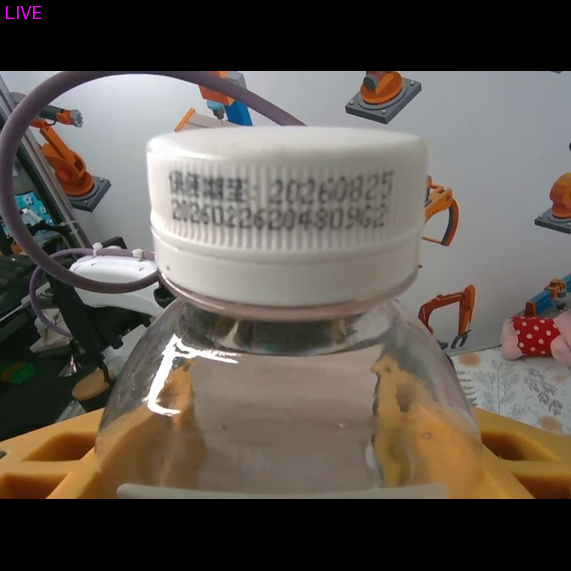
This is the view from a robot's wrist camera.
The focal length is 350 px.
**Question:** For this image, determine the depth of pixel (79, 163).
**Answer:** 63.9 centimeters

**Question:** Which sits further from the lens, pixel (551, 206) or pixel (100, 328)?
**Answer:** pixel (551, 206)

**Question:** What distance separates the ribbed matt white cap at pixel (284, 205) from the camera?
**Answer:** 5.4 centimeters

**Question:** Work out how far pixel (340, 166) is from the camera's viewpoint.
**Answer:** 5.3 centimeters

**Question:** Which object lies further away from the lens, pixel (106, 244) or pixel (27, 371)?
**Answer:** pixel (27, 371)

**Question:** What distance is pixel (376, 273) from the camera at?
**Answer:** 6.2 centimeters

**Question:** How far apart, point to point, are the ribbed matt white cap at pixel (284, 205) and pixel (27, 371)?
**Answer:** 323.3 centimeters

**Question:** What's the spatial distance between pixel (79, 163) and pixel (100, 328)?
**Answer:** 38.1 centimeters

